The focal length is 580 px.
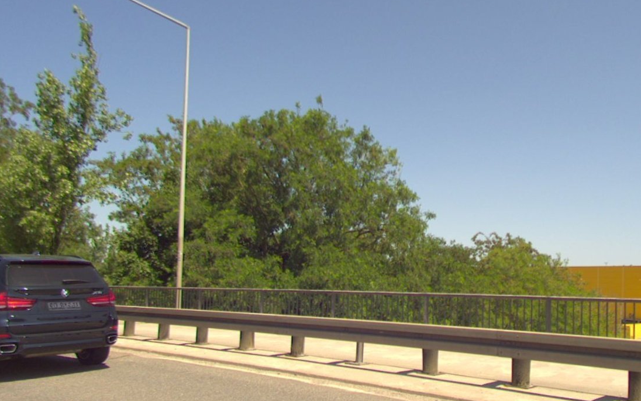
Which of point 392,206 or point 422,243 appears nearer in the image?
point 392,206

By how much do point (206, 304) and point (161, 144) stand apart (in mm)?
16169

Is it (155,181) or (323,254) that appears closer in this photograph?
(323,254)

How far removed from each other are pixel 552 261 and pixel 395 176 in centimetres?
1731

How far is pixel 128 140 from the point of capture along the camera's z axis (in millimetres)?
25149

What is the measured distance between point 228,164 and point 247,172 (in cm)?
262

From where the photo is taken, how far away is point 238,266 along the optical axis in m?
18.7

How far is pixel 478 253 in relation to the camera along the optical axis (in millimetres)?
39219

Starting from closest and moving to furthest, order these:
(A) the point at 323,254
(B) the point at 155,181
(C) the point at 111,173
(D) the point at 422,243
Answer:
(A) the point at 323,254 → (D) the point at 422,243 → (B) the point at 155,181 → (C) the point at 111,173

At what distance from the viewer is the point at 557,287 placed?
3252 cm

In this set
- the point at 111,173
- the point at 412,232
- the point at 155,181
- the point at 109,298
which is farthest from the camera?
the point at 111,173

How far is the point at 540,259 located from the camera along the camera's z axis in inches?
1401

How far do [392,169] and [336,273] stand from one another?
8695mm

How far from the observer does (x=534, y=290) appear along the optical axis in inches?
1117

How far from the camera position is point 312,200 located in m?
20.4

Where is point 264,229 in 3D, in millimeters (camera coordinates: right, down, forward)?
(-2209, 1125, 23710)

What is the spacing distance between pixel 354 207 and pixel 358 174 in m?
2.59

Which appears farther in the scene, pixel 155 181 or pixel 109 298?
pixel 155 181

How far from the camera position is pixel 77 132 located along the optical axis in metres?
24.2

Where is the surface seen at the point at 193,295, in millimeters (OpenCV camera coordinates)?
(-3382, 2511, 16083)

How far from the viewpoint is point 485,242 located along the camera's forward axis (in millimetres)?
38322

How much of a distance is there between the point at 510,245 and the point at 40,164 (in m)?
26.8

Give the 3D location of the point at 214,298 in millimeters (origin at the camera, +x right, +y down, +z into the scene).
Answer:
(-2808, 2584, 15983)
